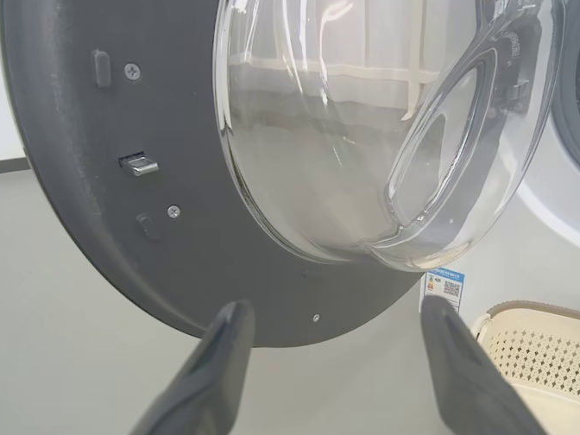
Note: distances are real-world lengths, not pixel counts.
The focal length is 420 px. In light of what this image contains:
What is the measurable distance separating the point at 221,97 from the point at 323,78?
2.26 inches

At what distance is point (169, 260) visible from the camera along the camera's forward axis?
238 millimetres

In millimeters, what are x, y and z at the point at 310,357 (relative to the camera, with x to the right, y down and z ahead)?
(34, 229, 677)

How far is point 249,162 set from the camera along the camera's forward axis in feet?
0.842

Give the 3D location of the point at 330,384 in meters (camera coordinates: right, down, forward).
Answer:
(0.063, 0.257, 0.631)

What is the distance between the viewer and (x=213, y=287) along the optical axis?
266mm

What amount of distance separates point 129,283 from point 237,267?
6.7cm

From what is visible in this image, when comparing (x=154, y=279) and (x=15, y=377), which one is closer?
(x=154, y=279)

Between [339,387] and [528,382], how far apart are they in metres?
0.281

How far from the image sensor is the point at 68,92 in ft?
0.602

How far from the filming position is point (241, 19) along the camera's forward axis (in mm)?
224

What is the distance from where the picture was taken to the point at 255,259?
28.4cm

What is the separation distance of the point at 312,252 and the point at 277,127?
0.336ft

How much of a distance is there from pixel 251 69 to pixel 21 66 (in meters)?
0.101

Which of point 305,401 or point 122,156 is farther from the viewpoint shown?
point 305,401

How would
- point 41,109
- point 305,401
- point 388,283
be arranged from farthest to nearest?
point 305,401 → point 388,283 → point 41,109

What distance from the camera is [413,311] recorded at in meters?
0.742

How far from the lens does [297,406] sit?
0.607 m

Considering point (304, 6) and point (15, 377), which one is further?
point (15, 377)

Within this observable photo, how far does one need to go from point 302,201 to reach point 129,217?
10.5cm

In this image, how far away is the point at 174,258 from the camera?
240 mm

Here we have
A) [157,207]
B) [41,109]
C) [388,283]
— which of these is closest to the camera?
[41,109]

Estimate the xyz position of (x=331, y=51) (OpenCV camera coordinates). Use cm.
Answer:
(2.4, -9.4, 24.0)
